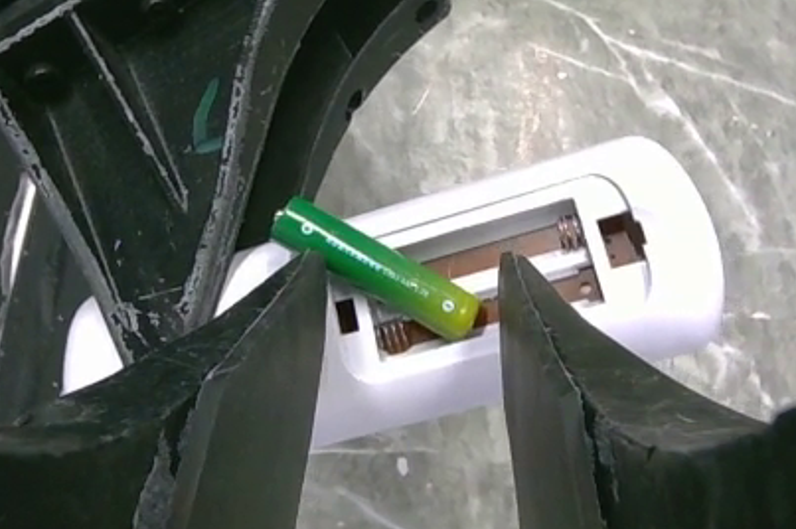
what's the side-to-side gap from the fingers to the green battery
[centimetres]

left by 0.1 centimetres

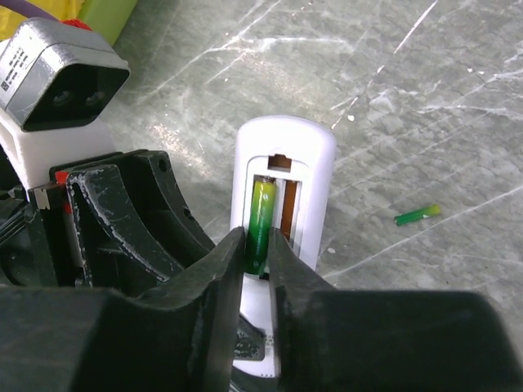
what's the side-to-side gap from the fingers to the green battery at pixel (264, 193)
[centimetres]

right by 0.4 centimetres

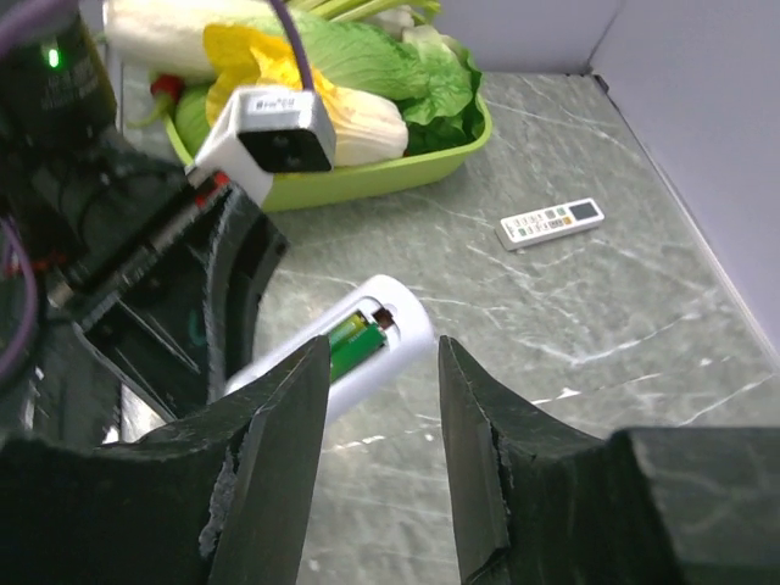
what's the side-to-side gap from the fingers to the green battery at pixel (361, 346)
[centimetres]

left by 1.2 centimetres

